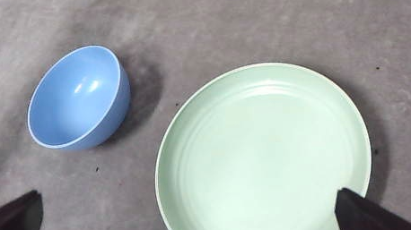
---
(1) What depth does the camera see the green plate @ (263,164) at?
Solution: ~376 millimeters
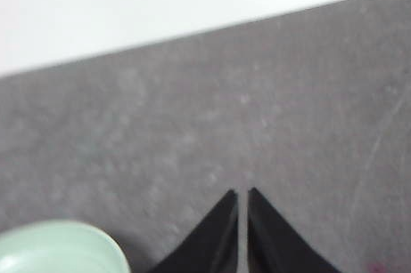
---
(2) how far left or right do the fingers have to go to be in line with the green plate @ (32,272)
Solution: Left by 166 millimeters
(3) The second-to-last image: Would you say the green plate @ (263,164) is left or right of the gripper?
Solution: Right
